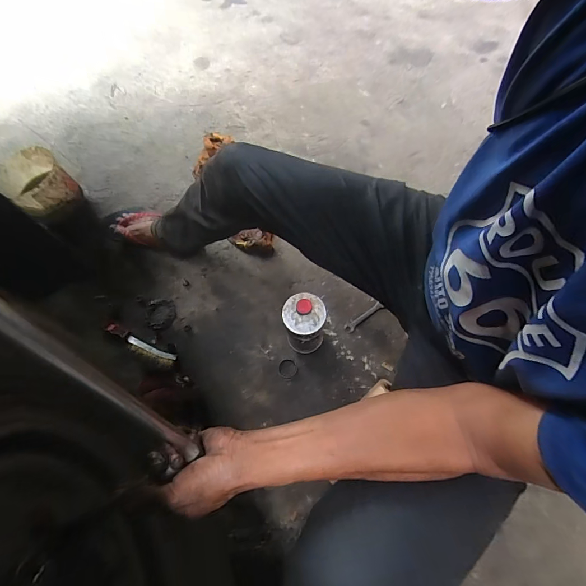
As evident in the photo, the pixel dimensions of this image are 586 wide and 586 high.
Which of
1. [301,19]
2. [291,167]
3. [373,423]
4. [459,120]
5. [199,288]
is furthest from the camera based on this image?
[301,19]

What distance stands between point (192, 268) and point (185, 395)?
332 mm

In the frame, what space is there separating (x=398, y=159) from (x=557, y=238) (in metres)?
0.89

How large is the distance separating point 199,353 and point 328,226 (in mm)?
473

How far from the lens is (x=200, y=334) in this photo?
2.731 feet

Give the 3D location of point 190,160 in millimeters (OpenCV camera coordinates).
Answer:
(-310, -402, 1032)

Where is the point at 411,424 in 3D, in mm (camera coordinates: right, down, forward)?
(117, 130, 337)

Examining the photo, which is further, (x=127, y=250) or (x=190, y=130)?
(x=190, y=130)

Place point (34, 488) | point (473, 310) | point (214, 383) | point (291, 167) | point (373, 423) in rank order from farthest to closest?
1. point (214, 383)
2. point (291, 167)
3. point (34, 488)
4. point (373, 423)
5. point (473, 310)

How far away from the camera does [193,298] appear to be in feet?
2.86

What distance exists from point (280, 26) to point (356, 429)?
1.43 m

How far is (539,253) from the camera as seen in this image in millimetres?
234

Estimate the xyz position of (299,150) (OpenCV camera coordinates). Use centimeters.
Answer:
(2.0, -43.6, 104.0)

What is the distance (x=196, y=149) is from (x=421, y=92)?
0.75 meters

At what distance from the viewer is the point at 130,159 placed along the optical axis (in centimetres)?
105.1

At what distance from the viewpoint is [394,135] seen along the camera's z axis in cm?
105.0

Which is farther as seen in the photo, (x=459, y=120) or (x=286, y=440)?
(x=459, y=120)

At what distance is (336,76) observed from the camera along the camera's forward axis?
115.3cm

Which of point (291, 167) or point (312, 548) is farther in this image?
point (291, 167)

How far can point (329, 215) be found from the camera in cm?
51.2

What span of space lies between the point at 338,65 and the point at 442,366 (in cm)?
112.9

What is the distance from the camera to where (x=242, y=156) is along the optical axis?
50.5 centimetres

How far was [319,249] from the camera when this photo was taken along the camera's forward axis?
553 millimetres
